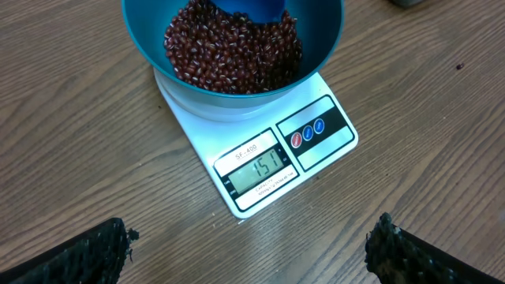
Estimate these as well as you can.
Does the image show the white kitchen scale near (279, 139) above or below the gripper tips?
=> above
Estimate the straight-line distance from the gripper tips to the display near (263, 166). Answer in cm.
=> 15.3cm
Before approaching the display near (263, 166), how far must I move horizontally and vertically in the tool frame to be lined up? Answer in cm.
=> right by 1.0cm, down by 5.7cm
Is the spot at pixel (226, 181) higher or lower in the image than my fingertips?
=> higher
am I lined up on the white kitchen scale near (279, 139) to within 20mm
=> no
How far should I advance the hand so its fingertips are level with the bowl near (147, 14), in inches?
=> 6.5in
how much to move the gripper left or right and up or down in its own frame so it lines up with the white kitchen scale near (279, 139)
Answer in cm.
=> right by 2.6cm, down by 3.6cm
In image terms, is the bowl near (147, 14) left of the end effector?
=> yes
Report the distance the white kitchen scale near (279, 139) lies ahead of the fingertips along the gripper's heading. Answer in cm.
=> 15.9cm
